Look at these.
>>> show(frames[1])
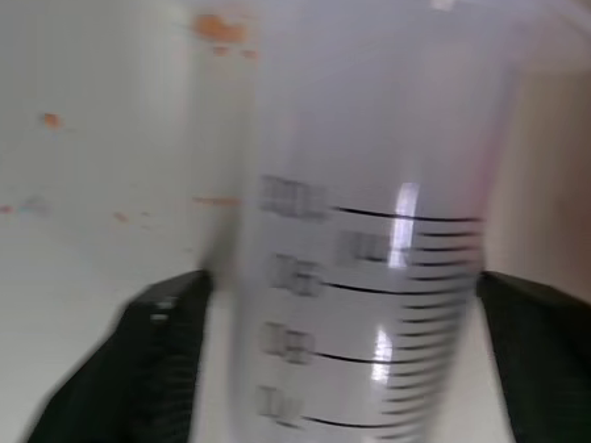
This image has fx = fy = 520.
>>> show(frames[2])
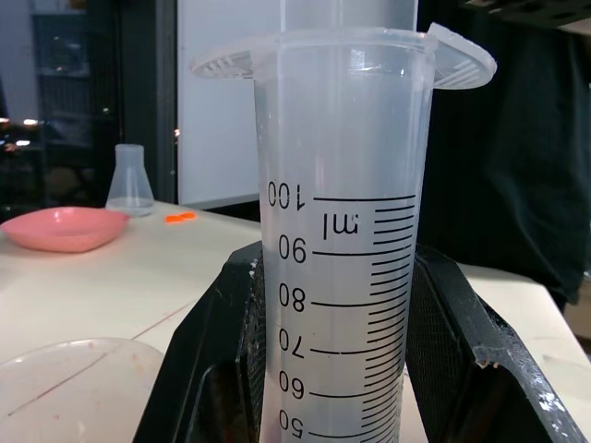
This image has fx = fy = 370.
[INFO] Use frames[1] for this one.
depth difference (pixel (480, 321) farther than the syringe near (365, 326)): 1.0 inches
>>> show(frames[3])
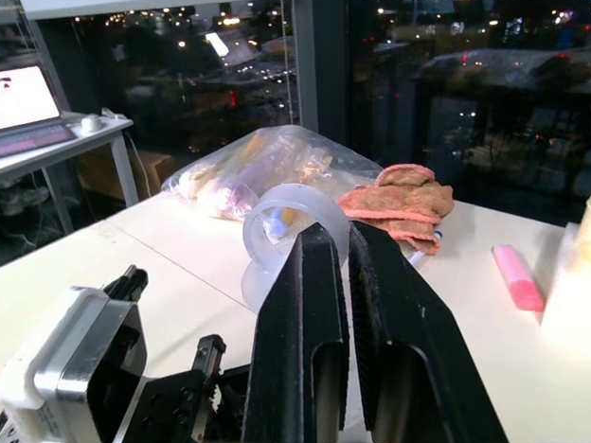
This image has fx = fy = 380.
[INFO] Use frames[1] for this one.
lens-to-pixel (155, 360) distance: 2.8 inches
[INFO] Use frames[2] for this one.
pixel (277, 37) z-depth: 2.7 inches
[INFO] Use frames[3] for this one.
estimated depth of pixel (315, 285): 2.7 inches
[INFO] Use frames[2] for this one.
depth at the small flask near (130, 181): 28.2 inches
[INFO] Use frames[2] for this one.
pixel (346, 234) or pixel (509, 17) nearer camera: Pixel (346, 234)
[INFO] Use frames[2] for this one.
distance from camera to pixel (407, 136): 2.7 inches
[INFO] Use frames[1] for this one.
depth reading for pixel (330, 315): 3.2 inches
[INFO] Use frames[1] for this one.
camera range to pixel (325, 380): 3.3 inches
